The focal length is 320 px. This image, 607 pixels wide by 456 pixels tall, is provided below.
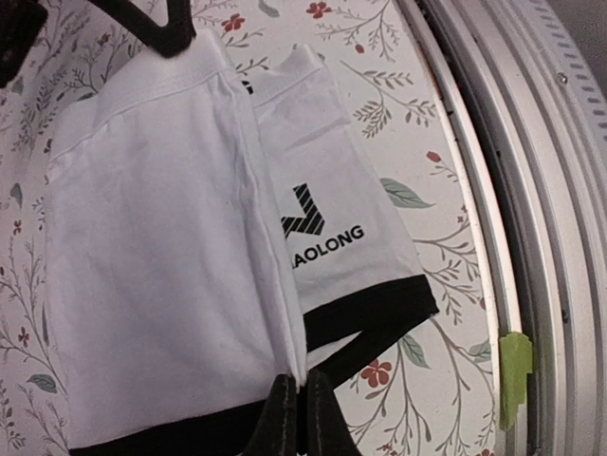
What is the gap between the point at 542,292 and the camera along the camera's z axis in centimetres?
15.3

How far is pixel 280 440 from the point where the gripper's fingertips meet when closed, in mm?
34

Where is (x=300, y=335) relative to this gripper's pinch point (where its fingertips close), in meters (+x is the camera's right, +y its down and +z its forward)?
(-0.001, -0.011, 0.018)

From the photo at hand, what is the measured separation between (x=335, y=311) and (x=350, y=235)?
0.037 meters

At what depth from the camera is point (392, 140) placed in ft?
0.575

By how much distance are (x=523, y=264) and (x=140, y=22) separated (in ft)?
0.829

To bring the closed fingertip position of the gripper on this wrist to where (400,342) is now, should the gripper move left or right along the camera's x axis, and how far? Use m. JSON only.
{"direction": "right", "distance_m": 0.051}

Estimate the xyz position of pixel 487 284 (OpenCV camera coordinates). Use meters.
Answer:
(0.101, 0.033, 0.154)

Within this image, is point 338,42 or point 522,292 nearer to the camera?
point 522,292

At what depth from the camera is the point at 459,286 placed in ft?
0.510

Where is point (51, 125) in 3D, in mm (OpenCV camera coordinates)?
(-200, -78, 199)

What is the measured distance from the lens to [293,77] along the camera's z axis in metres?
0.186

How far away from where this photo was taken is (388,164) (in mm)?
172

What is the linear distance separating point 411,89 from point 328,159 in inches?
2.88

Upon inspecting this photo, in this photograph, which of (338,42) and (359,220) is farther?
(338,42)

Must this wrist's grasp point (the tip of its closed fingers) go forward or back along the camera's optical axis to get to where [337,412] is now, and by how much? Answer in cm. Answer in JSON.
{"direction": "back", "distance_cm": 2.4}

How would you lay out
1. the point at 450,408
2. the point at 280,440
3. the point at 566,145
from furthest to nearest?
the point at 566,145, the point at 450,408, the point at 280,440

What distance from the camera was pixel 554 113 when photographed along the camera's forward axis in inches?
6.77

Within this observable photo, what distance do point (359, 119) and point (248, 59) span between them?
0.085 metres

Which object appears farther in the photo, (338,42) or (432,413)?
(338,42)

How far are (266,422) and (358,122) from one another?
0.160m

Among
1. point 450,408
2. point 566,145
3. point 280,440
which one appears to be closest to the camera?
point 280,440

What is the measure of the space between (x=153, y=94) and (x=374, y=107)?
0.123 meters

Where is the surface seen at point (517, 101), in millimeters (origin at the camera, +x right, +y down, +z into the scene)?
(148, -83, 176)

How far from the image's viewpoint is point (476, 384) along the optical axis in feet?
0.470

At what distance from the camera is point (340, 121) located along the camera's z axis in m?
0.176

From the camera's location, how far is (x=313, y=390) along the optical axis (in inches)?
3.12
